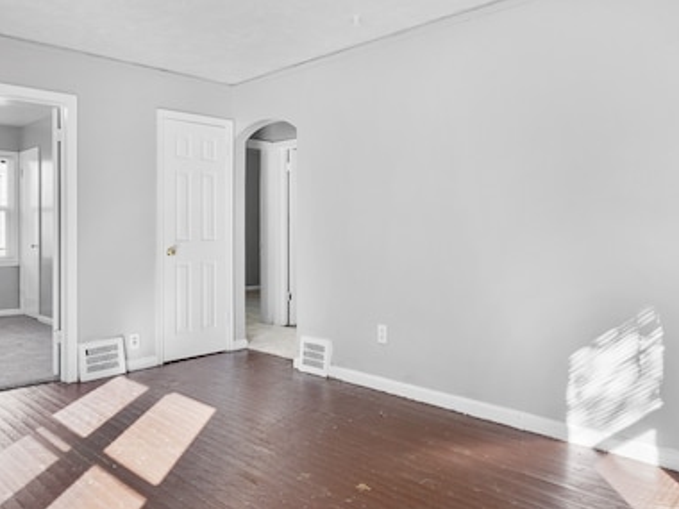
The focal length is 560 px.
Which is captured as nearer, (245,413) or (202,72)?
(245,413)

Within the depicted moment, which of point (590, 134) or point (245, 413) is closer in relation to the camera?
point (590, 134)

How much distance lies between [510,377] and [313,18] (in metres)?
2.61

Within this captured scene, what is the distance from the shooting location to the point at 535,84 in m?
3.22

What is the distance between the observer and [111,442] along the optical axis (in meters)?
3.30

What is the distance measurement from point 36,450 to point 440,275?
257 centimetres

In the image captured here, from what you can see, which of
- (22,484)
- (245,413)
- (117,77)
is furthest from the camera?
(117,77)

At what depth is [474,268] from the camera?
359cm

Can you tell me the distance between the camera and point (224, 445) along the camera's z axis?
321cm

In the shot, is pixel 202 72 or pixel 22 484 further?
pixel 202 72

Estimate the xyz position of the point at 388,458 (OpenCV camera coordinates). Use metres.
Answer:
(0.27, 1.07, 3.01)

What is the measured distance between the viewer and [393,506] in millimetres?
2495

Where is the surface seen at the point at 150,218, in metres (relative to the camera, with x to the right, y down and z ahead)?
(-1.61, -0.31, 4.92)

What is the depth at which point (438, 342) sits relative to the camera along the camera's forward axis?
12.5 feet

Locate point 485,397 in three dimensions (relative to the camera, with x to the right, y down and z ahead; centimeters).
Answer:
(93, 90, 357)

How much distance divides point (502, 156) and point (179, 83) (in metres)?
3.08

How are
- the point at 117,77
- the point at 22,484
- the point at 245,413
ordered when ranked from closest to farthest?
the point at 22,484 < the point at 245,413 < the point at 117,77

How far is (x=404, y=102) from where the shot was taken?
155 inches

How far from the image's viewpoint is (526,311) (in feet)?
10.9

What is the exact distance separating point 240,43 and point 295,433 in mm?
2768

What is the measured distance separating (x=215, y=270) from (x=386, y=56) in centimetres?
257

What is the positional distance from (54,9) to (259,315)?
4.70m

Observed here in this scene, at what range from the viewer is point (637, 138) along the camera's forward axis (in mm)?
2842
